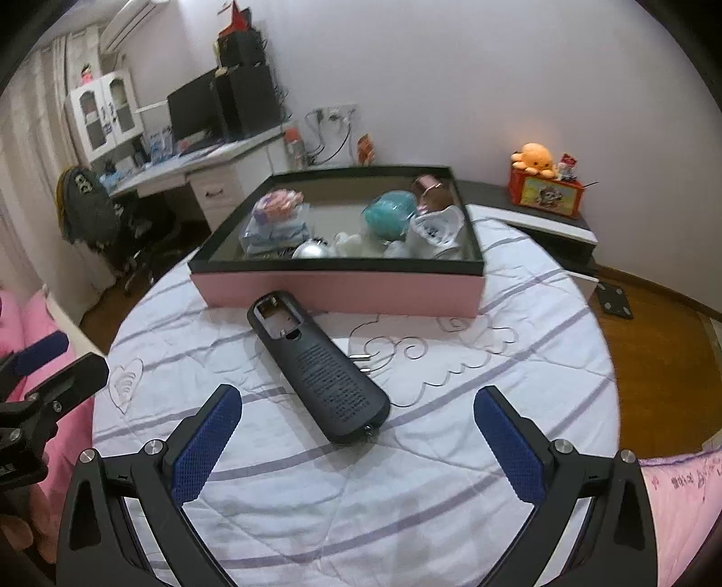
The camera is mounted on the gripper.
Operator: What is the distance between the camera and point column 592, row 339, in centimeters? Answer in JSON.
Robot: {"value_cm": 19.1}
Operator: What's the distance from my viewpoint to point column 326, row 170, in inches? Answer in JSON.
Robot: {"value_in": 15.1}
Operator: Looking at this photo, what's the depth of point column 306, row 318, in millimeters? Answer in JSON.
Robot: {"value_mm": 212}
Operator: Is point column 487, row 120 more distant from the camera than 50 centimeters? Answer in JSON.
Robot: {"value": true}
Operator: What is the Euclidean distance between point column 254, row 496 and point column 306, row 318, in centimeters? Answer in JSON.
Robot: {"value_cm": 13.8}
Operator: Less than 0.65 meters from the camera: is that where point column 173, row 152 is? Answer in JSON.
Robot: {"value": false}
